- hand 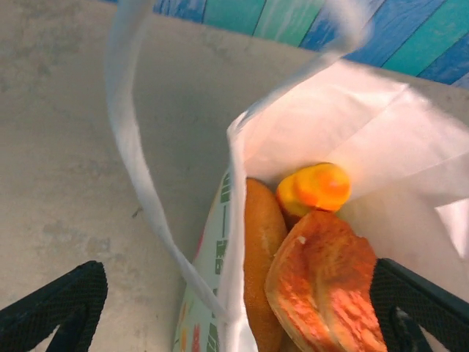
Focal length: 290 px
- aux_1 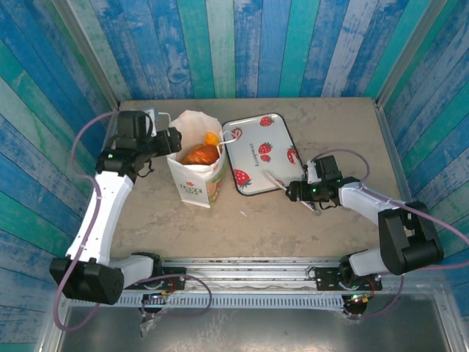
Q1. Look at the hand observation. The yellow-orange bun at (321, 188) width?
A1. The width of the yellow-orange bun at (321, 188) is 0.038 meters.

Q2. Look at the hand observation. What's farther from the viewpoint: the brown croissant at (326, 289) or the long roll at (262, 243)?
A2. Of the brown croissant at (326, 289) and the long roll at (262, 243), the more distant from the viewpoint is the long roll.

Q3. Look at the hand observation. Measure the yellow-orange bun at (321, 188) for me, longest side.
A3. A ruler laid along the yellow-orange bun at (321, 188) would read about 0.071 meters.

